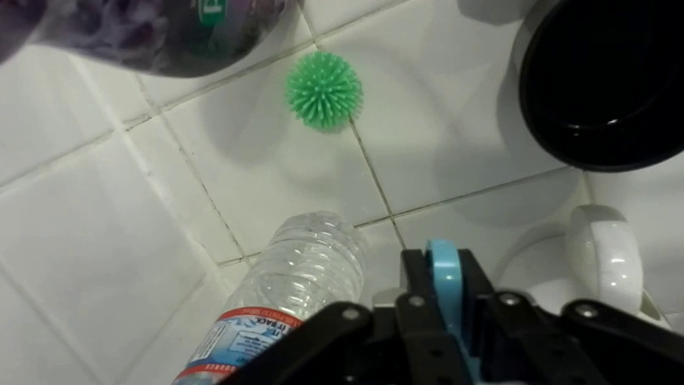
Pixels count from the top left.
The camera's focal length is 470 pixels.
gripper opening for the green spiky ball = 3.9 cm
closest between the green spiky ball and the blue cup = the blue cup
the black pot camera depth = 21.7 cm
